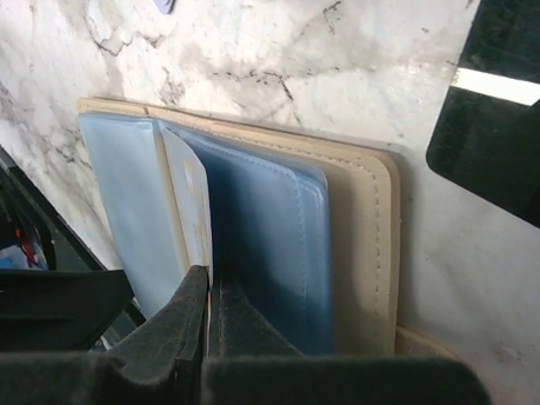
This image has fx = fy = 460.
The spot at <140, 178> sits 6.9 inches from the camera.
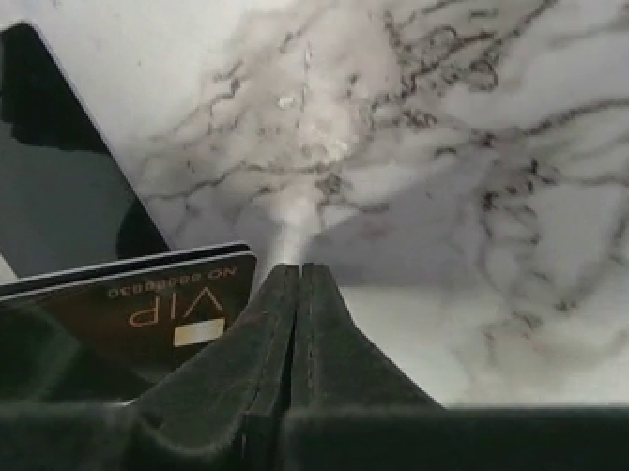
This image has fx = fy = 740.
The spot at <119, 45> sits 5.5 inches from the camera.
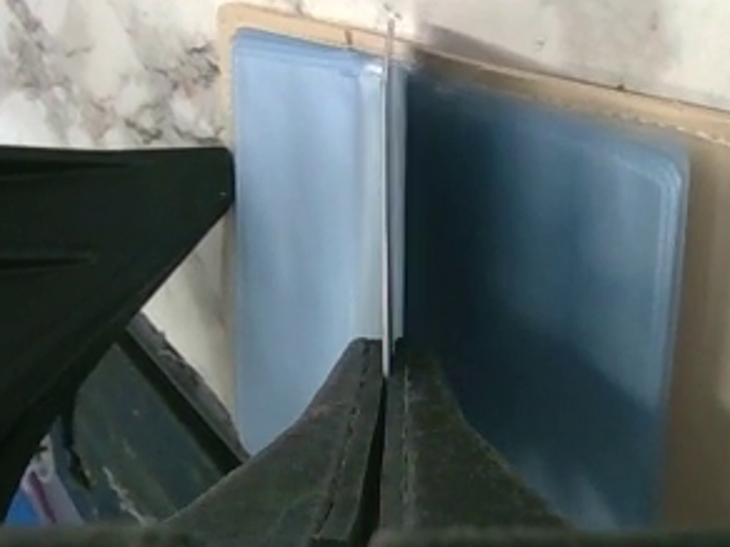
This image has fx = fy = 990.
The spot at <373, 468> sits 3.8 inches from the camera.
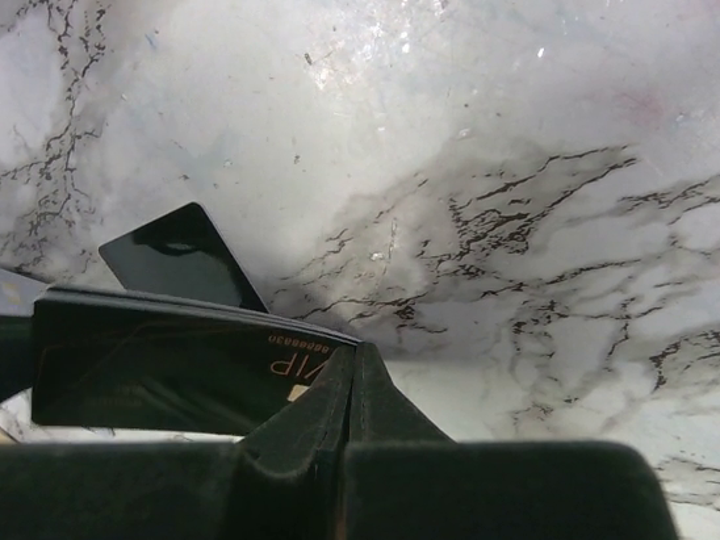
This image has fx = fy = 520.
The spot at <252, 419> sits 6.1 inches from the camera.
